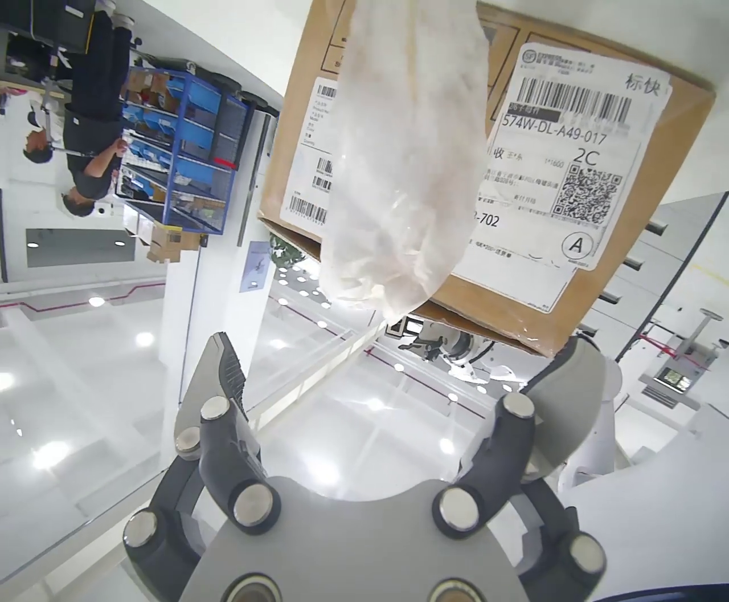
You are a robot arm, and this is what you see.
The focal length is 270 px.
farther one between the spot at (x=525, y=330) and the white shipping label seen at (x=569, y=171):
spot at (x=525, y=330)
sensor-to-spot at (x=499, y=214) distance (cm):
15.7
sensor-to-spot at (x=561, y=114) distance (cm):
13.5
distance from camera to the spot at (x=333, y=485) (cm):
352.0
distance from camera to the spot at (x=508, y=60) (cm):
13.8
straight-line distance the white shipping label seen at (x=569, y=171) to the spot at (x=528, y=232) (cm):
3.7
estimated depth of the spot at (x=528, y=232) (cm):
15.4
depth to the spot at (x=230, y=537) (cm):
5.4
